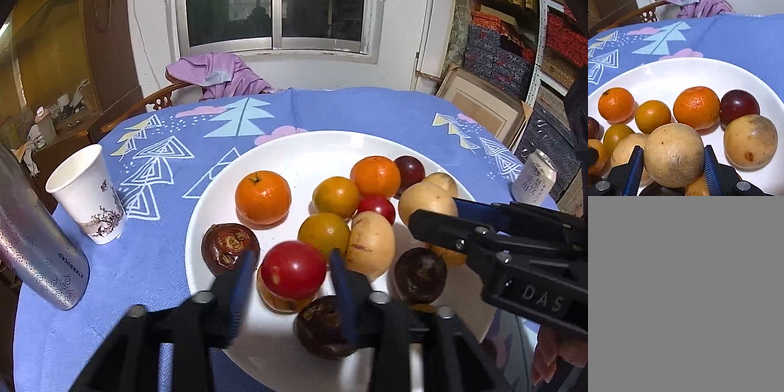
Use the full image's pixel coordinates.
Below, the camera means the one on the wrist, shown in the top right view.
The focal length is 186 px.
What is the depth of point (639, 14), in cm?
97.8
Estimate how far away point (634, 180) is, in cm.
8.8
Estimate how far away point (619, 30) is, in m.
0.498
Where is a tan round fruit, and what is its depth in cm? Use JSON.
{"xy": [674, 155], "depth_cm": 10.9}
